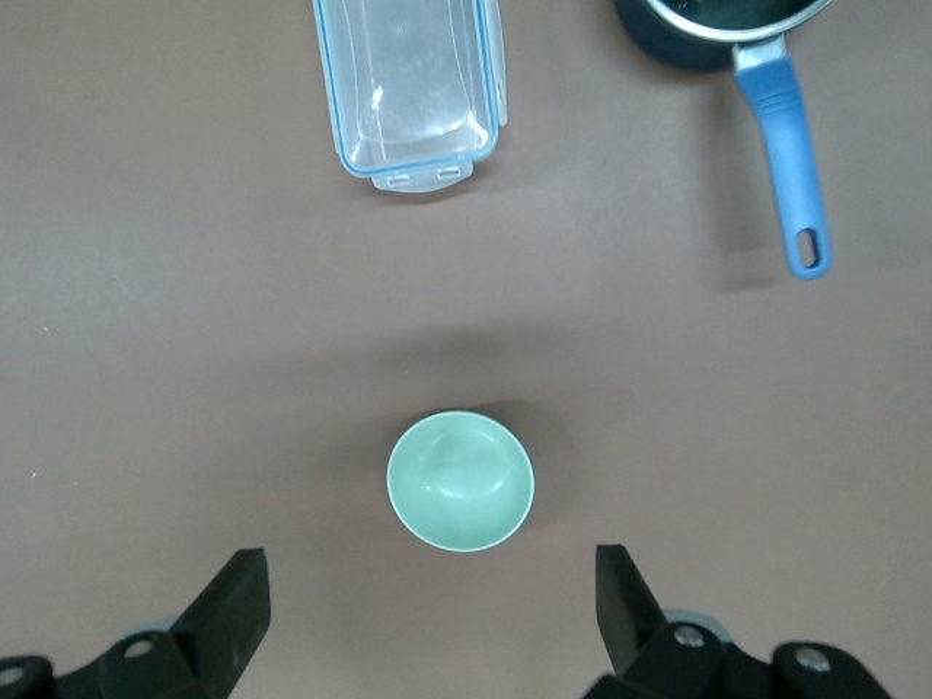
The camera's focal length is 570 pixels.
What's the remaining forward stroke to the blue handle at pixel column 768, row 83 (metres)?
Approx. 0.259 m.

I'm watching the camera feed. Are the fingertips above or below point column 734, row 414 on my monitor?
The fingertips appear below point column 734, row 414 in the photo.

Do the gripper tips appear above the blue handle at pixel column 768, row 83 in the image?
No.

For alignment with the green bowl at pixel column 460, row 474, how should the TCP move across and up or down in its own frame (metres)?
It's 0.006 m to the right and 0.106 m down.

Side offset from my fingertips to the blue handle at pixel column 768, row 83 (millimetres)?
It comes to 226 mm to the right.

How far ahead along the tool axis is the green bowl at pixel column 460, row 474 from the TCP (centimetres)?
The green bowl at pixel column 460, row 474 is 38.4 cm ahead.

